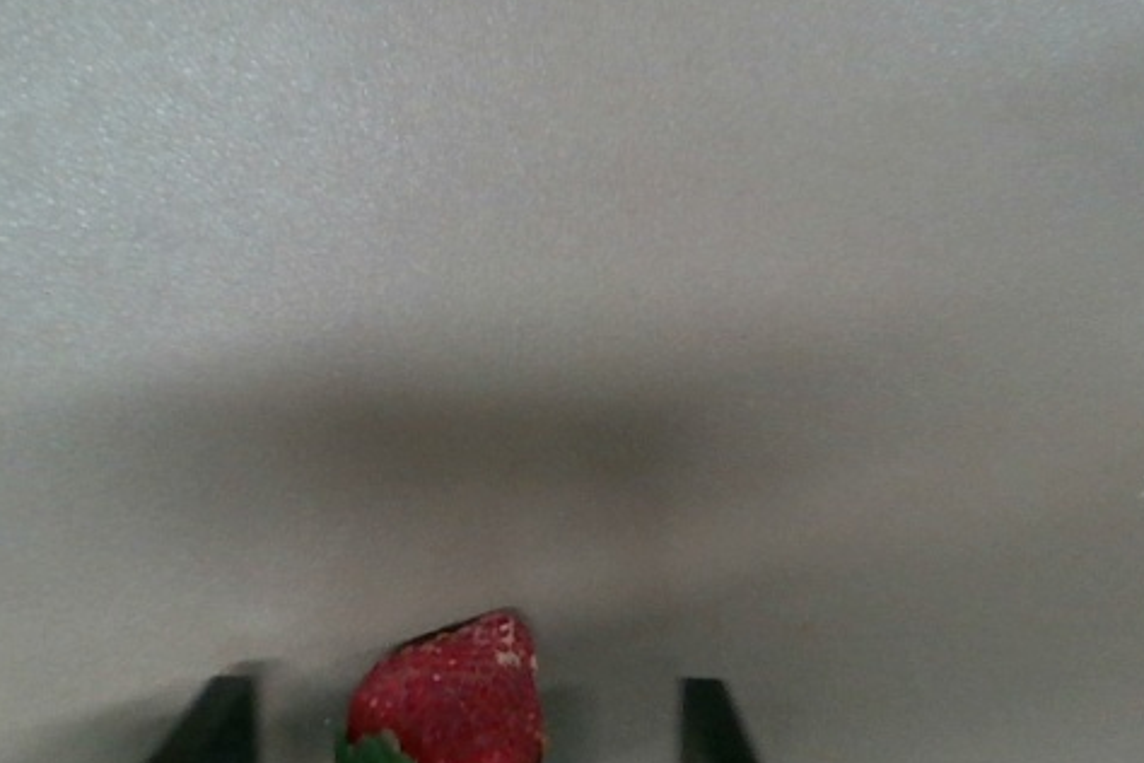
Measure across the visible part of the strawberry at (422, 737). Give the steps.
Real size ~ 3.2 cm
Endpoints: (339, 747), (541, 725)
Apparent size = sqrt((541 - 339)**2 + (747 - 725)**2) = 203 px
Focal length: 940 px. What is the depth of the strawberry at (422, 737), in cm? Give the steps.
Depth = focal length * real size / apparent size = 940 * 3.2 / 203 = 14.8 cm
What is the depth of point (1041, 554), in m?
0.175
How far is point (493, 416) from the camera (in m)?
0.156
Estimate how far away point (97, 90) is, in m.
0.142
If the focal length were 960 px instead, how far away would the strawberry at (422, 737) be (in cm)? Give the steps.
Depth = focal length * real size / apparent size = 960 * 3.2 / 203 = 15.1 cm
